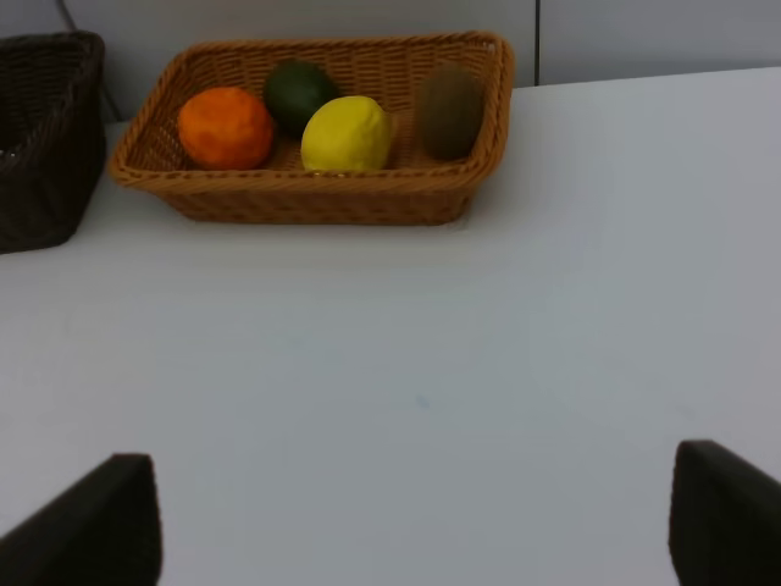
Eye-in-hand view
Query: Is the fingertip distance to the light orange-tan basket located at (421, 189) shorter than 210 millimetres? (Y/N)
Result: N.
